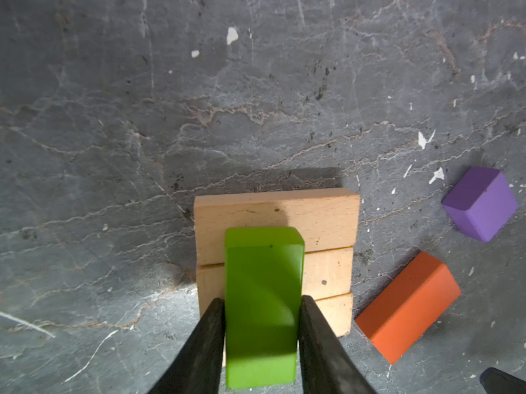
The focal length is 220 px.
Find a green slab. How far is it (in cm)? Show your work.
Location: (263, 251)
Edges: (225, 308), (299, 308)
Size in the image = 299 − 225 = 74 px
Real size ≈ 2.8 cm
Depth = focal length × real size ÷ size in the image = 220 × 2.8 ÷ 74 = 8.3 cm
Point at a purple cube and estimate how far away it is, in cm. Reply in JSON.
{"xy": [480, 204], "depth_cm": 12.2}
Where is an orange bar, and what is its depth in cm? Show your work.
Location: (423, 290)
Edges: (372, 343), (446, 266)
Size in the image = √((446 − 372)² + (343 − 266)²) = 107 px
Real size ≈ 5.9 cm
Depth = focal length × real size ÷ size in the image = 220 × 5.9 ÷ 107 = 12.1 cm
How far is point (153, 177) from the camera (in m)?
0.094
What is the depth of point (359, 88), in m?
0.107
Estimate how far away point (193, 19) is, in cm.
8.5
